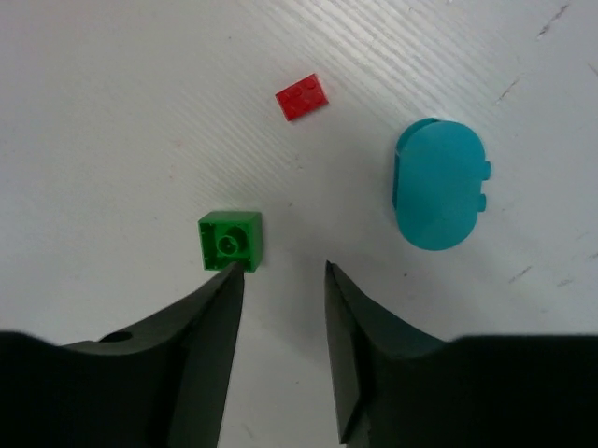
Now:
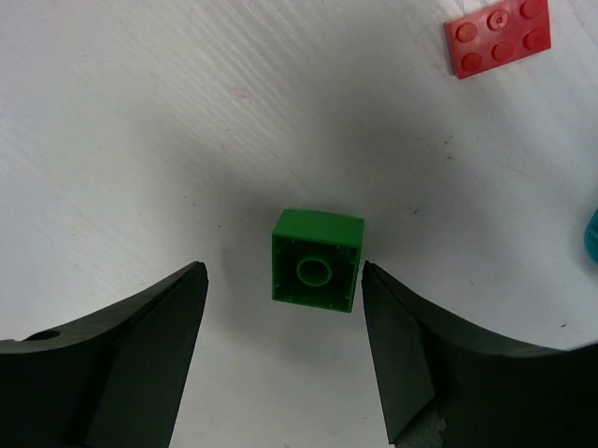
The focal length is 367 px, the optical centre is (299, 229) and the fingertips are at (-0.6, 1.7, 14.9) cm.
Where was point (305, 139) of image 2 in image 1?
[217, 166]
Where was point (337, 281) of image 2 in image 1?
[242, 250]
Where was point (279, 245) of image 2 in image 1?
[204, 229]
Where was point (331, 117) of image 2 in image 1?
[230, 151]
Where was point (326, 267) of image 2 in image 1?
[233, 240]
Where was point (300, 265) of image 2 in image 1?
[218, 242]
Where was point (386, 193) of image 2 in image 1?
[270, 194]
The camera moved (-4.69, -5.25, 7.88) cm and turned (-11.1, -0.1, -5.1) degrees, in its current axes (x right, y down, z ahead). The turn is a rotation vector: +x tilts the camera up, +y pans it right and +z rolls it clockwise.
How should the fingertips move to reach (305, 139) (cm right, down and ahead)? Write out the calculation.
Same point in image 1: (217, 166)
Lens distortion: small
With the camera's turn undone = (217, 166) rotated by (11.1, 0.1, 5.1) degrees = (223, 82)
Shift in x = 223 - 305 = -82 px
Pixels from centre = 223 - 299 = -76 px
Depth = (focal length * move right - pixels from centre * move ahead) / shift = (367 * (-4.69) - (-76) * 7.88) / (-82) = (-1721.23 - (-598.88)) / (-82) = -1122.35 / (-82) = 13.7 cm
Right of the camera = (x - centre x) * depth / focal length = (305 - 299) * 13.7 / 367 = 0.2 cm
Down from the camera = (y - centre y) * depth / focal length = (139 - 229) * 13.7 / 367 = -3.4 cm
From the fingertips = (right, down, depth) - fingertips = (0.2, -3.4, 13.7) - (-0.6, 1.7, 14.9) = (0.8, -5.1, -1.2) cm
Between the fingers? no
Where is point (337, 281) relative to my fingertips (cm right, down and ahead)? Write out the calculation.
Same point in image 1: (242, 250)
Lens distortion: small
With the camera's turn undone = (242, 250) rotated by (11.1, 0.1, 5.1) degrees = (244, 173)
Shift in y = 173 - 281 = -108 px
Pixels from centre = 173 - 229 = -56 px
Depth = (focal length * move down - pixels from centre * move ahead) / shift = (367 * (-5.25) - (-56) * 7.88) / (-108) = (-1926.75 - (-441.28)) / (-108) = -1485.47 / (-108) = 13.8 cm
Right of the camera = (x - centre x) * depth / focal length = (337 - 299) * 13.8 / 367 = 1.4 cm
Down from the camera = (y - centre y) * depth / focal length = (281 - 229) * 13.8 / 367 = 2.0 cm
From the fingertips = (right, down, depth) - fingertips = (1.4, 2.0, 13.8) - (-0.6, 1.7, 14.9) = (2.0, 0.3, -1.1) cm
Between the fingers? maybe
